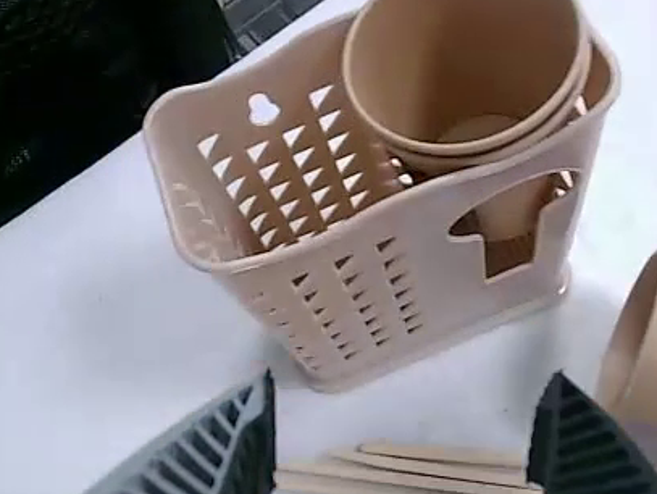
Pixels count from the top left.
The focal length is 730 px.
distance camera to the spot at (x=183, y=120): 10.3 inches
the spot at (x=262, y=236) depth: 13.2 inches
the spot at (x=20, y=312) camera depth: 14.8 inches
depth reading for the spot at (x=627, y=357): 11.9 inches
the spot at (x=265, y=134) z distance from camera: 11.4 inches
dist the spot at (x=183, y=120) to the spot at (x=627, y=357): 7.8 inches
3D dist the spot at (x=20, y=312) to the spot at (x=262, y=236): 5.6 inches
